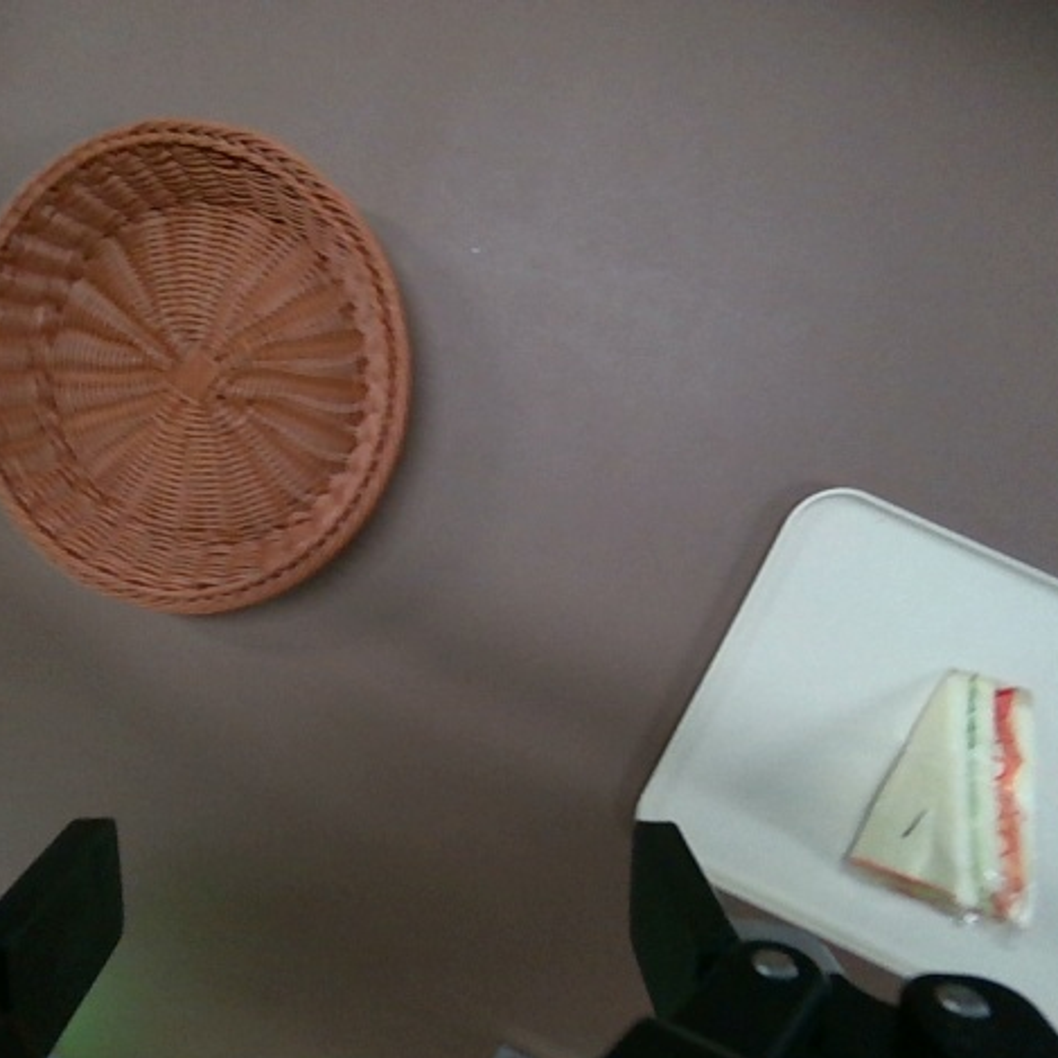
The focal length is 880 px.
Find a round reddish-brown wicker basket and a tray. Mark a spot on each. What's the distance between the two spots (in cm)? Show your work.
Round reddish-brown wicker basket: pixel (188, 371), depth: about 56.7 cm
Tray: pixel (871, 598), depth: about 53.7 cm
Difference across the image: about 45.4 cm
Depth difference = 56.7 - 53.7 = 3.0 cm
Total distance = sqrt(difference across the image^2 + depth difference^2) = sqrt(45.4^2 + 3.0^2) = 45.5 cm
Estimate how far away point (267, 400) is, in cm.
56.2
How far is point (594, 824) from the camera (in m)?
0.584
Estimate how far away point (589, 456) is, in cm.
55.2
